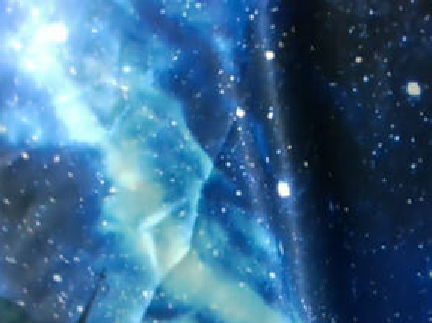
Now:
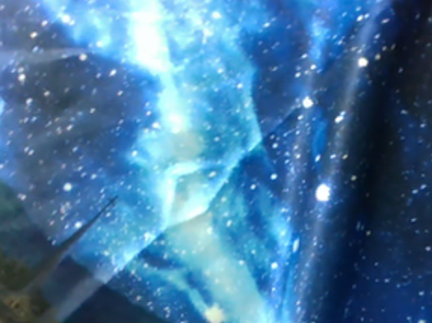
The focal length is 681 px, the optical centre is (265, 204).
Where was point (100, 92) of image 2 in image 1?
[52, 181]
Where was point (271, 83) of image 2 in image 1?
[201, 109]
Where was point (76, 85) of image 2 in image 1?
[29, 183]
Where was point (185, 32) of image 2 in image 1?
[105, 96]
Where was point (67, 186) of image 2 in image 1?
[56, 277]
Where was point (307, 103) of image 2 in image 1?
[240, 113]
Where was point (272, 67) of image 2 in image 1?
[196, 94]
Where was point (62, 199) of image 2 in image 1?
[57, 291]
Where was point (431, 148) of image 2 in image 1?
[372, 107]
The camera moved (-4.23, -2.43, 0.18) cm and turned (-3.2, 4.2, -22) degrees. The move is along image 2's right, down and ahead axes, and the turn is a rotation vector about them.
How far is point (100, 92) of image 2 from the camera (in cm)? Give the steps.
In image 1: (52, 181)
Lens distortion: small
Without the rotation = (52, 181) rotated by (3.2, -4.2, 22) degrees = (28, 52)
Parallax in x = 28 - 100 = -72 px
Pixels from centre = 28 - 265 = -237 px
Depth = (focal length * move right - pixels from centre * move ahead) / parallax = (681 * (-4.23) - (-237) * 0.18) / (-72) = (-2880.63 - (-42.66)) / (-72) = -2837.97 / (-72) = 39.4 cm
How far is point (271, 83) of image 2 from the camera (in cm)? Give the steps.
In image 1: (201, 109)
Lens distortion: small
Without the rotation = (201, 109) rotated by (3.2, -4.2, 22) degrees = (199, 43)
Parallax in x = 199 - 271 = -72 px
Pixels from centre = 199 - 265 = -66 px
Depth = (focal length * move right - pixels from centre * move ahead) / parallax = (681 * (-4.23) - (-66) * 0.18) / (-72) = (-2880.63 - (-11.88)) / (-72) = -2868.75 / (-72) = 39.8 cm
